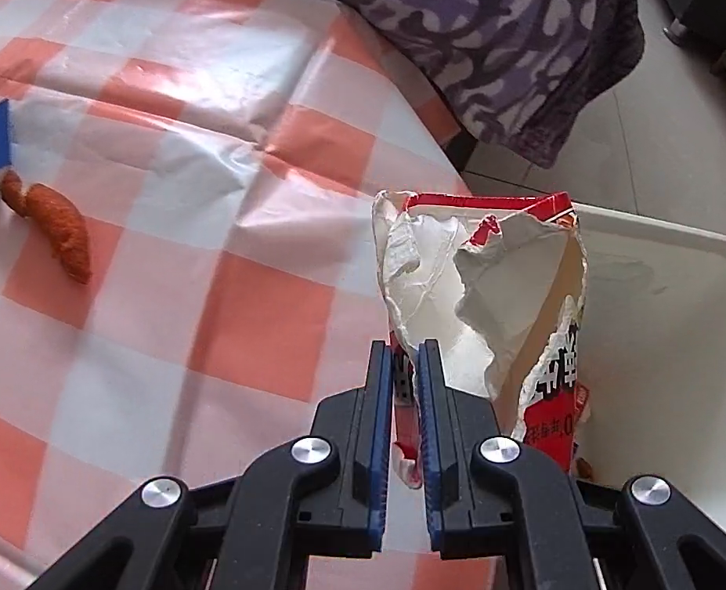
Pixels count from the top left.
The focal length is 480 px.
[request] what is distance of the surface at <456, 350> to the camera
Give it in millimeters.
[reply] 117
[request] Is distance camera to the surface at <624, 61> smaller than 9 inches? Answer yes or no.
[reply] no
